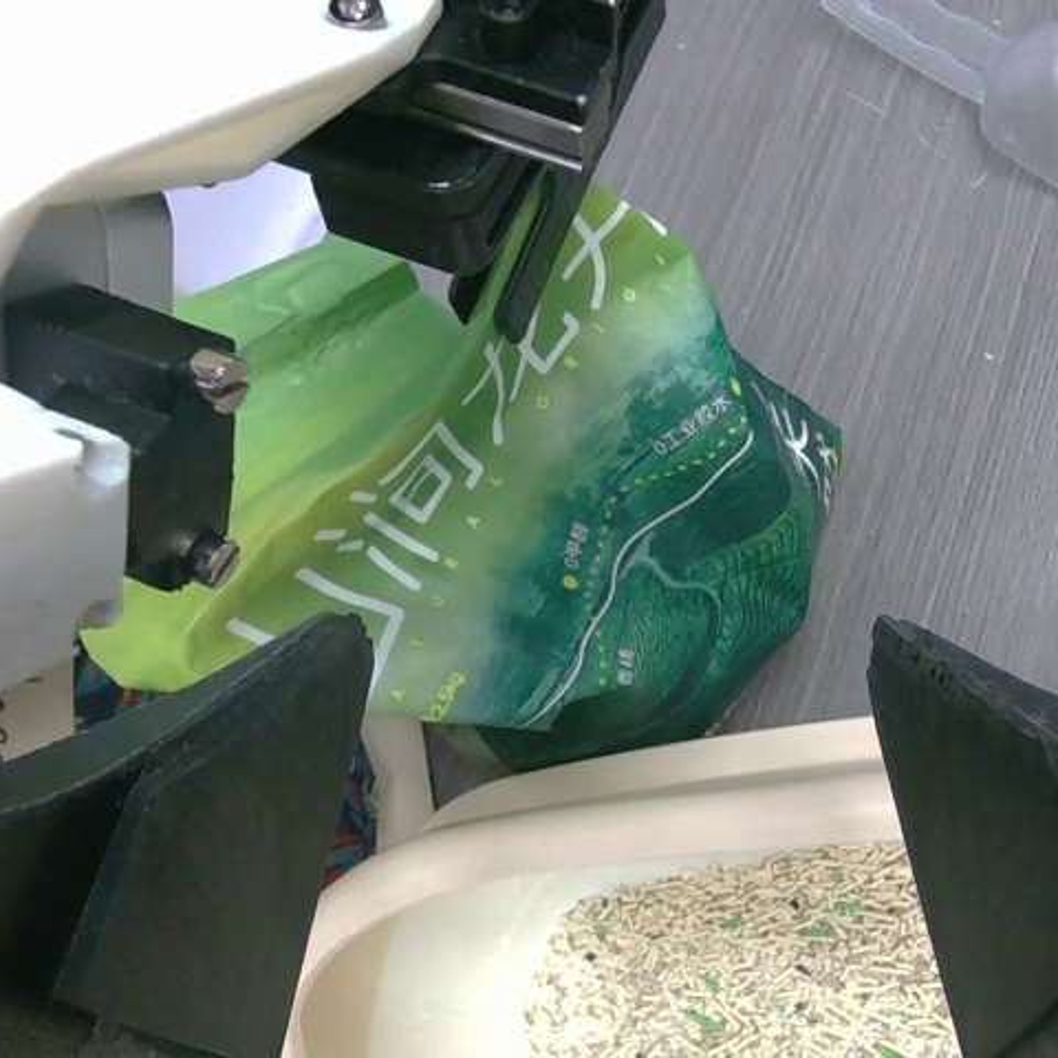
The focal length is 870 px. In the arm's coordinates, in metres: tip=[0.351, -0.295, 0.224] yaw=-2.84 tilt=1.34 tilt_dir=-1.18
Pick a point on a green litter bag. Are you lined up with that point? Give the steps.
Green litter bag: pixel (569, 523)
Where the gripper would land, going straight down: (617, 639)
Error right in the picture ≈ -0.050 m
Error up in the picture ≈ 0.071 m
Picture right, in the arm's axes = (cos(yaw), sin(yaw)) = (cos(-2.84), sin(-2.84)) = (-0.955, -0.297)
Picture up, in the arm's axes = (-sin(yaw), cos(yaw)) = (0.297, -0.955)
Move = error right · picture right + error up · picture up = -0.050 · (-0.955, -0.297) + 0.071 · (0.297, -0.955) = (0.069, -0.053) m
Target = tip + move = (0.351, -0.295) + (0.069, -0.053) = (0.420, -0.348) m
Length of the move = √(0.069² + (-0.053)²) = 0.087 m
Lined up (within 0.02 m)? 0.087 ≥ 0.02, so no
